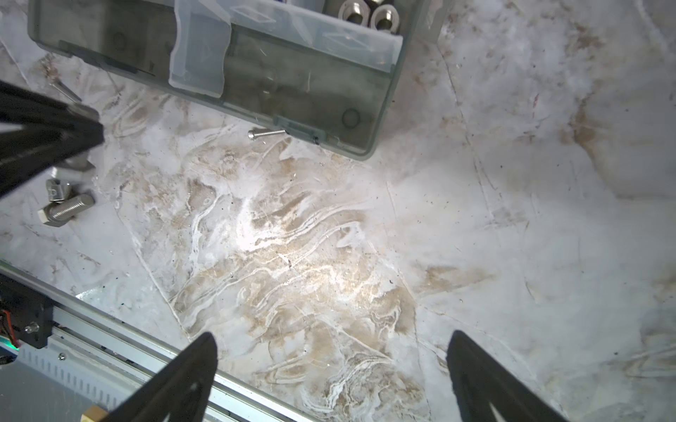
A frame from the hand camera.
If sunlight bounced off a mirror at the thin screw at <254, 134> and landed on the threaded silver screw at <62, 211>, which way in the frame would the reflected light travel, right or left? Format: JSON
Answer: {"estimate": "left"}
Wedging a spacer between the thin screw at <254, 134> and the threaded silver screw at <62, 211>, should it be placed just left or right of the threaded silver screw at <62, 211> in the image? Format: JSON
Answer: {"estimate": "right"}
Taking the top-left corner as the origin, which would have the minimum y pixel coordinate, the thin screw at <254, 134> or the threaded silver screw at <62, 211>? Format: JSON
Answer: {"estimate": "the thin screw"}
